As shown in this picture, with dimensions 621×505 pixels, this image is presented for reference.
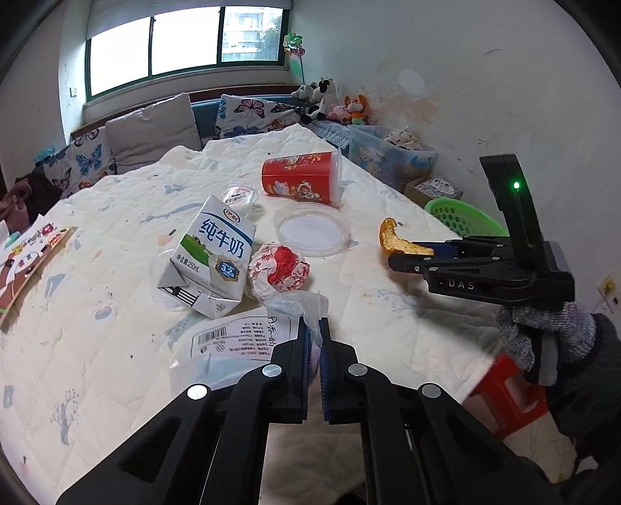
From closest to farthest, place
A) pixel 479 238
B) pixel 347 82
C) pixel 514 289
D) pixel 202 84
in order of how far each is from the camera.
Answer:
pixel 514 289 < pixel 479 238 < pixel 347 82 < pixel 202 84

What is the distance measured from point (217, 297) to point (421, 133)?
134.8cm

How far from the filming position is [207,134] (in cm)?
134.5

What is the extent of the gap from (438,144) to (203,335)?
4.341 feet

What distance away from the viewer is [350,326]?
212mm

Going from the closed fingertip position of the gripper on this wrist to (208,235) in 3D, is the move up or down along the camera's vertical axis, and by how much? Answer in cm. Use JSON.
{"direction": "up", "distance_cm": 5.9}

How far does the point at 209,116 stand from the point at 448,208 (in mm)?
1537

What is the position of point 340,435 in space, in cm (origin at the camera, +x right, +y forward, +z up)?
(2.2, 14.2, -12.5)

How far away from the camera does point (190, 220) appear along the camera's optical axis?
0.31m

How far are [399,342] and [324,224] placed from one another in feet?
0.61

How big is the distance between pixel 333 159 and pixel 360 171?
19.3cm

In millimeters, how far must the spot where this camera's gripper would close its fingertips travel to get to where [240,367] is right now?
48

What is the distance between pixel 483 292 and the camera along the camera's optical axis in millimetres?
136

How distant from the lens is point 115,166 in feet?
3.46

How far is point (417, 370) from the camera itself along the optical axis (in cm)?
18.2

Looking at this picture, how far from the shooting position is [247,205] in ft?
0.95

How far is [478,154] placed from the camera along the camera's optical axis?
0.83m

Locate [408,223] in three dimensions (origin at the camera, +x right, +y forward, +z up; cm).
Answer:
(15.5, 35.0, 6.5)

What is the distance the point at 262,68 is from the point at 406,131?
1.69 meters

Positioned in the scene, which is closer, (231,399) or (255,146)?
(231,399)

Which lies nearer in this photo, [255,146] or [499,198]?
[499,198]

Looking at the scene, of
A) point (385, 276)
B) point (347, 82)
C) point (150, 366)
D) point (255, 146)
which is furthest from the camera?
point (347, 82)

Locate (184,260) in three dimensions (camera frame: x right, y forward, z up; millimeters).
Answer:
(-92, 160, 3)

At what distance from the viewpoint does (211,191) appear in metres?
0.37

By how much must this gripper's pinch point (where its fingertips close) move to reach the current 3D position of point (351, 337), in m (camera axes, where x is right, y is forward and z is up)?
(0.038, 0.074, -0.030)

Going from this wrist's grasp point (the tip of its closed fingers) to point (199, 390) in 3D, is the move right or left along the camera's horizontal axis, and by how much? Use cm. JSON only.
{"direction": "left", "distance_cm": 3.6}

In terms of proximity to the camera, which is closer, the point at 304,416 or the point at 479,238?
the point at 304,416
